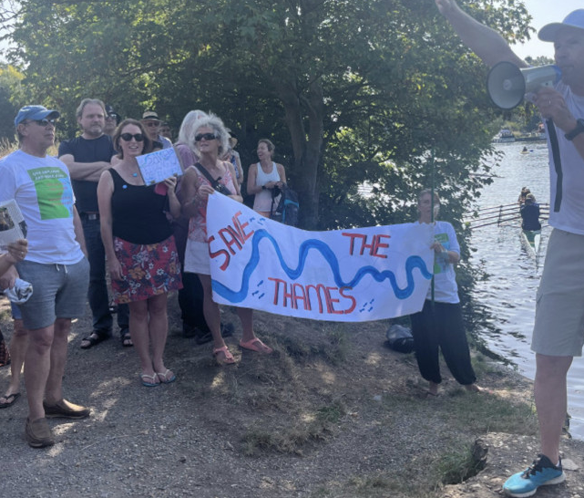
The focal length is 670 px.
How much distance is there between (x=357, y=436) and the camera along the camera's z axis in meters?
5.59

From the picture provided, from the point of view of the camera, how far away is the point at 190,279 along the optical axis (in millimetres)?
6873

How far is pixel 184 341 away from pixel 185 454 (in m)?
2.28

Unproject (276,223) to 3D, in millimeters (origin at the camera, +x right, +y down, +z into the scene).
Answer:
(-144, -233, 6202)

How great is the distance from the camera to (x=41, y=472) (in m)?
4.33

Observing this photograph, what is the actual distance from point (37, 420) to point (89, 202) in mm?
2501

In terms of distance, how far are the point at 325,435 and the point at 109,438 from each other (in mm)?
1733

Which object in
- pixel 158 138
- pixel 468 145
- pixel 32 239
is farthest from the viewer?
pixel 468 145

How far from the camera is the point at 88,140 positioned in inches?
254

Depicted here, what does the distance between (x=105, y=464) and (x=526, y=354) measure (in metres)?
10.4

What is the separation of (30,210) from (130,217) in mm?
1050

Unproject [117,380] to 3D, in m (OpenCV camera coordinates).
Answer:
(-1.57, 1.18, 6.00)

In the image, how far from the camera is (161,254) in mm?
5550

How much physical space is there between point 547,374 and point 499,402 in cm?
395

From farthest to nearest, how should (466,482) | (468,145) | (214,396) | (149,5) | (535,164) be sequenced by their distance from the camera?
(535,164), (468,145), (149,5), (214,396), (466,482)

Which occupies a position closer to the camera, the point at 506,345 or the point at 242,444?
the point at 242,444

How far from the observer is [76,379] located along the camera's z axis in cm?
611

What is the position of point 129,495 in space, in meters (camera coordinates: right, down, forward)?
(-0.99, 1.51, 4.10)

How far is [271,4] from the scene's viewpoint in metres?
10.6

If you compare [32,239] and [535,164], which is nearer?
[32,239]

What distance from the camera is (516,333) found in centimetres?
1461

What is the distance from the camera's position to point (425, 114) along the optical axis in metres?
12.9

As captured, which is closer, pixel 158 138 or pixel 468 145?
pixel 158 138
